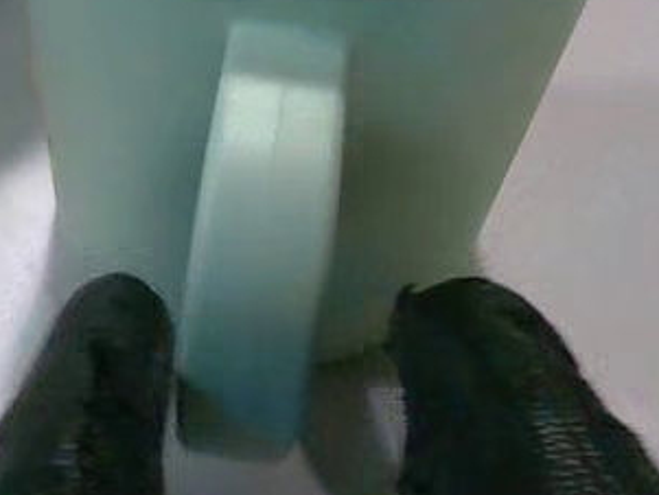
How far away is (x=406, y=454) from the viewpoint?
0.083 metres

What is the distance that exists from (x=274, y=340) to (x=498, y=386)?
0.020 m

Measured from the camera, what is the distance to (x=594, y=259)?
157 millimetres

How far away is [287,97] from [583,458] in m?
0.039

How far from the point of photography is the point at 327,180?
0.262 ft

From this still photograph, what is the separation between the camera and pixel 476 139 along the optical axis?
0.105 metres

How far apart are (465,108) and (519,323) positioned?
0.093ft

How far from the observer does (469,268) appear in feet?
0.482

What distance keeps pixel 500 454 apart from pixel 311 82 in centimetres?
3.6

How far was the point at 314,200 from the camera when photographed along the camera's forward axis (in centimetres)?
7.9

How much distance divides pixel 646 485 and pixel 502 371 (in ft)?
0.046

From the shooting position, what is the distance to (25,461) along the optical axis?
63mm

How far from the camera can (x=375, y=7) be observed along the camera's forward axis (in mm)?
85

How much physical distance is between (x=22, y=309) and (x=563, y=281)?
88mm

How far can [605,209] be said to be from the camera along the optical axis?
16.5 centimetres

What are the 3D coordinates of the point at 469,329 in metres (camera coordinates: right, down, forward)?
(0.012, 0.007, 0.081)

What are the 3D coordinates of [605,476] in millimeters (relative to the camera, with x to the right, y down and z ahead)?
(19, 16, 66)

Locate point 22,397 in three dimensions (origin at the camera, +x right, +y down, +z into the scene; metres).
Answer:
(-0.025, 0.012, 0.070)
